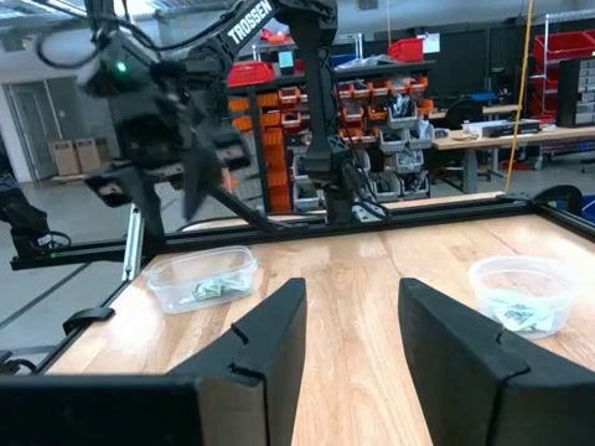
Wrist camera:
Looking at this photo, is the spot at pixel (160, 245) farther from the camera than the spot at pixel (471, 53)?
Answer:
No.
Less than 19 feet from the camera: is that where the spot at pixel (66, 312) is?
Answer:
Yes.
Tell me the distance between the camera and the spot at pixel (580, 94).
Answer:
The spot at pixel (580, 94) sits about 7.0 feet away.
I'm checking: the spot at pixel (332, 299) further than 1 foot from the camera?
Answer:
Yes.
